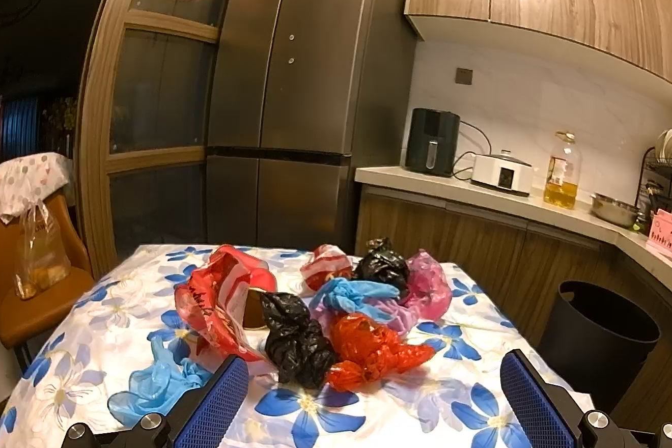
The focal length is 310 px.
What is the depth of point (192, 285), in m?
0.266
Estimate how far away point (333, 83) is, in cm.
90.1
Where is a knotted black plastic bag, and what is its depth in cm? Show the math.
Position in the image: (297, 344)
Endpoints: (268, 292), (320, 390)
Span in the image = √((320 − 268)² + (390 − 292)²) = 111 px
Physical span ≈ 11.6 cm
Depth = focal length × physical span ÷ span in the image = 310 × 11.6 ÷ 111 = 32.4 cm
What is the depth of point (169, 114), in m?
1.012
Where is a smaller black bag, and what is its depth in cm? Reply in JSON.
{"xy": [381, 268], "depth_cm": 42.4}
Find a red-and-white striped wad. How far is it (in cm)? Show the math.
Position in the image: (328, 265)
Endpoints: (301, 274), (347, 257)
Span in the image = √((347 − 301)² + (274 − 257)²) = 49 px
Physical span ≈ 7.5 cm
Depth = focal length × physical span ÷ span in the image = 310 × 7.5 ÷ 49 = 47.4 cm
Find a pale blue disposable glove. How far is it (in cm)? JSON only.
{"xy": [160, 390], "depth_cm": 20.3}
